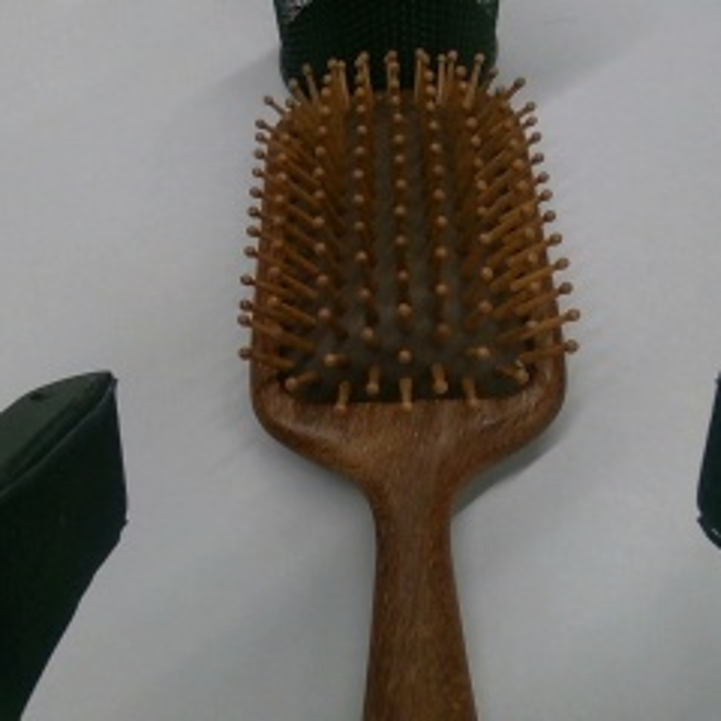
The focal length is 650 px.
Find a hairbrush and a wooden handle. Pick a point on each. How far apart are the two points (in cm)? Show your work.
Hairbrush: at (404, 316), depth ≈ 16.3 cm
Wooden handle: at (416, 671), depth ≈ 13.2 cm
Gap in the image plane ≈ 7.4 cm
Depth gap = 16.3 - 13.2 = 3.1 cm
Distance = sqrt(gap in the image plane^2 + depth gap^2) = sqrt(7.4^2 + 3.1^2) = 8.0 cm
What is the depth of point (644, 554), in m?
0.154
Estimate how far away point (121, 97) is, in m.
0.253
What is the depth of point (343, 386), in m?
0.160
